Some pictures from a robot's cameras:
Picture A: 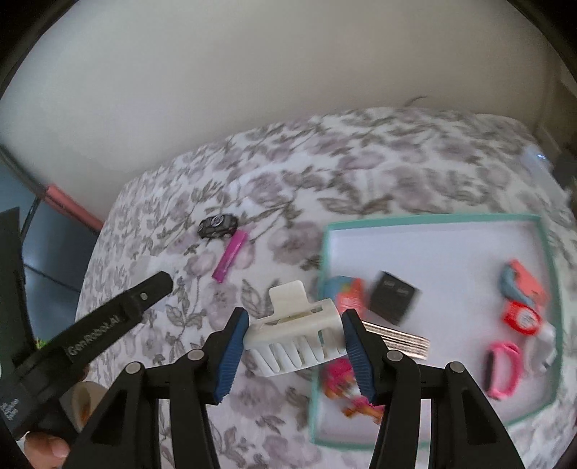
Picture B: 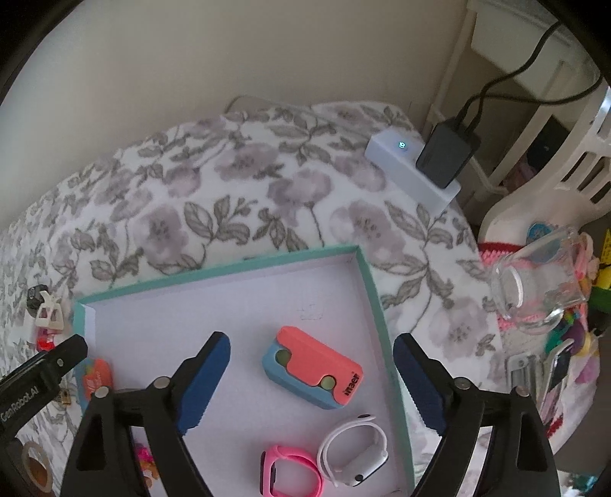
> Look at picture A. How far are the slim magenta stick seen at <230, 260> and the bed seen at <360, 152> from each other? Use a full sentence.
The slim magenta stick seen at <230, 260> and the bed seen at <360, 152> are 0.251 metres apart.
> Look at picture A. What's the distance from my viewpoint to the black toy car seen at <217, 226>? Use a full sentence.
The scene depth at the black toy car seen at <217, 226> is 0.308 metres.
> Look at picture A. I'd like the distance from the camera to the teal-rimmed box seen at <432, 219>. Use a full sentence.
Relative to the camera, the teal-rimmed box seen at <432, 219> sits at a depth of 0.203 metres.
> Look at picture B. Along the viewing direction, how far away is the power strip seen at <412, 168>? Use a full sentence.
Measured from the camera, the power strip seen at <412, 168> is 0.216 metres away.
